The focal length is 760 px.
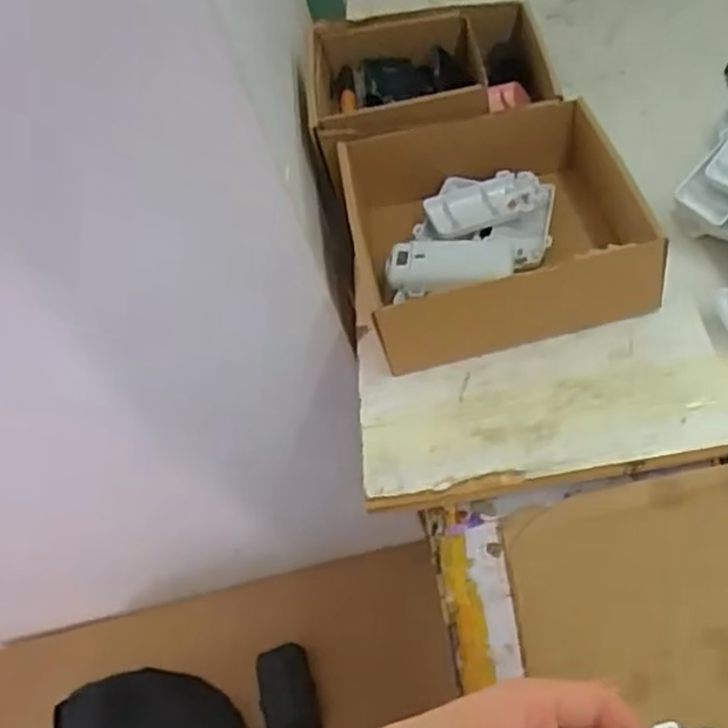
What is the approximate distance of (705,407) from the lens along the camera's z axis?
469 mm

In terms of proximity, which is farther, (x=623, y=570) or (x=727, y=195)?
(x=727, y=195)

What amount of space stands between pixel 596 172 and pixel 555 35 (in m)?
0.276

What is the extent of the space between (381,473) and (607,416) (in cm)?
15.3

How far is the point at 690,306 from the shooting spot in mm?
525

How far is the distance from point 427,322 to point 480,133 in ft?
0.654

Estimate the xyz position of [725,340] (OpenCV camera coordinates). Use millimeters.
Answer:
(259, -18, 499)

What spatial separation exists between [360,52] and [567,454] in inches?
17.81

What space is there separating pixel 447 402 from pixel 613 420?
4.52 inches

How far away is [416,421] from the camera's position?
1.703 ft

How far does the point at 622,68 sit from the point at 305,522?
1.882ft

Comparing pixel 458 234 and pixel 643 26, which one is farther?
pixel 643 26

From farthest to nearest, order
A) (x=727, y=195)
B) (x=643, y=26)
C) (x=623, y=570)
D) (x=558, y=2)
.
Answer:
(x=558, y=2) > (x=643, y=26) > (x=727, y=195) > (x=623, y=570)

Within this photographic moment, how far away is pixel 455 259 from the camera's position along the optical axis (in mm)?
580

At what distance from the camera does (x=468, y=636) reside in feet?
1.457

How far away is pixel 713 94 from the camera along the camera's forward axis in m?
0.691

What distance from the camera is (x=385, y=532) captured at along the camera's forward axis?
2.834ft

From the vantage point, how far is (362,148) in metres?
0.620

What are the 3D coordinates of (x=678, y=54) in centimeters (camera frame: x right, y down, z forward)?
(31.3, -30.9, 71.0)

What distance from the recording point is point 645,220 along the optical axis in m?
0.581

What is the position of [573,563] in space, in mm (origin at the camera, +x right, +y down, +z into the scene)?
(130, 123, 443)

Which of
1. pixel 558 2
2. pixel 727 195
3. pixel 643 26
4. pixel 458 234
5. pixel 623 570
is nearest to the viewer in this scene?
pixel 623 570
